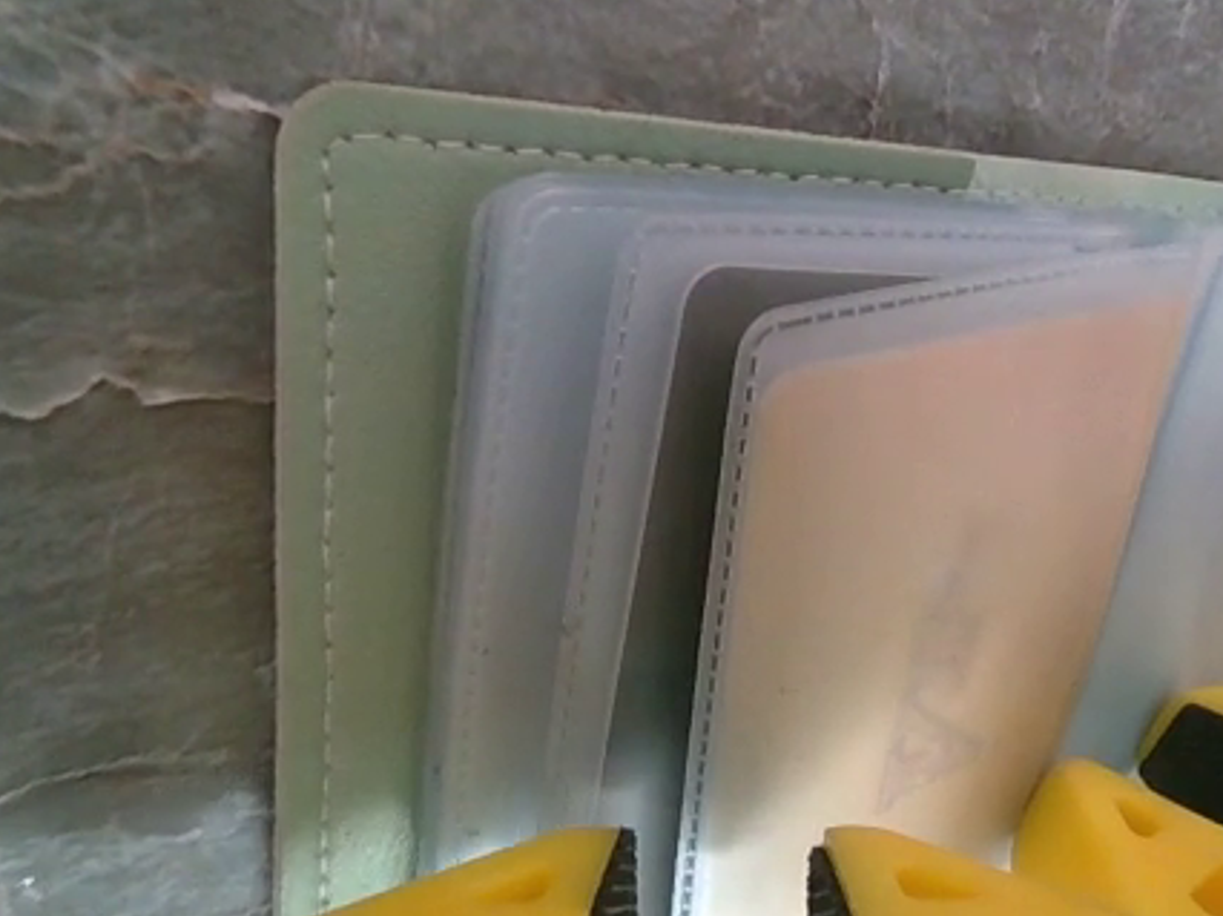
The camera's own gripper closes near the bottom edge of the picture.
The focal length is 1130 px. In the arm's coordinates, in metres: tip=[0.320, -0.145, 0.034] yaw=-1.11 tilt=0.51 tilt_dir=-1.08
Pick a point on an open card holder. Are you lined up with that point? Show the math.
Open card holder: pixel (348, 486)
Where the gripper would land: (666, 802)
Offset right in the picture ≈ -0.020 m
Offset up in the picture ≈ 0.031 m
Picture right, in the arm's axes = (cos(yaw), sin(yaw)) = (cos(-1.11), sin(-1.11)) = (0.445, -0.896)
Picture up, in the arm's axes = (-sin(yaw), cos(yaw)) = (0.896, 0.445)
Move = offset right × picture right + offset up × picture up = -0.020 × (0.445, -0.896) + 0.031 × (0.896, 0.445) = (0.019, 0.032) m
New position = tip + move = (0.320, -0.145) + (0.019, 0.032) = (0.339, -0.113) m
Distance to move = √(0.019² + 0.032²) = 0.037 m
Lined up (within 0.02 m)? 0.037 ≥ 0.02, so no
